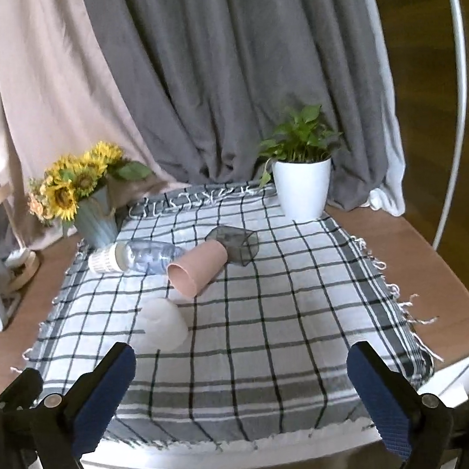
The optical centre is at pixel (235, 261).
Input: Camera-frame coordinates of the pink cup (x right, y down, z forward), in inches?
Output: (-2.9, -0.1, 17.9)
